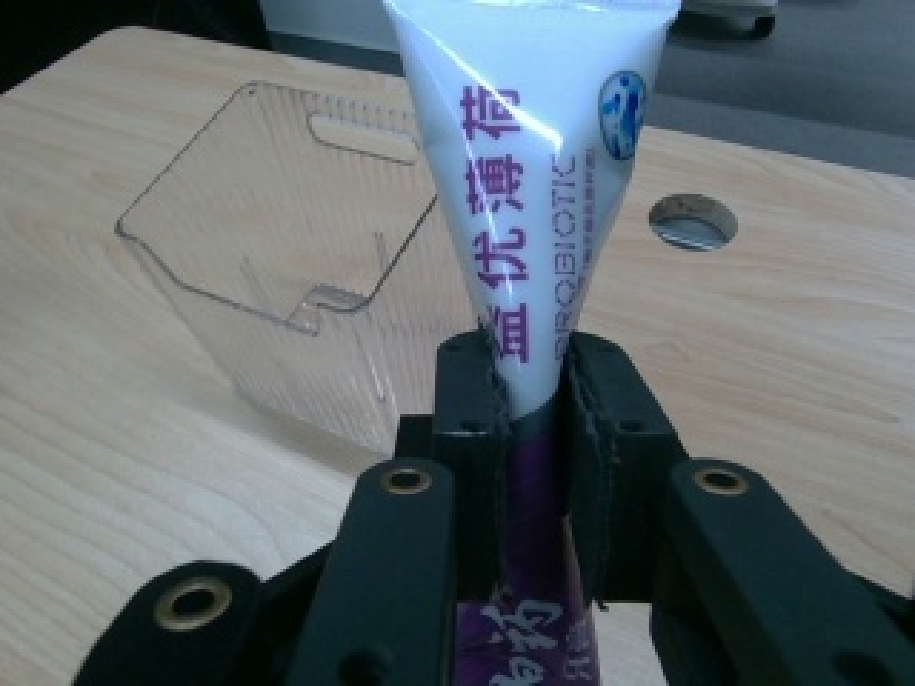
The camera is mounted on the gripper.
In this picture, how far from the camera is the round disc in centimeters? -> About 36.5 cm.
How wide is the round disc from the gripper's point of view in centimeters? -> About 4.9 cm.
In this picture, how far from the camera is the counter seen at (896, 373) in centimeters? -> About 29.0 cm.
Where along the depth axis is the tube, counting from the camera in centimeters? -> About 7.8 cm.
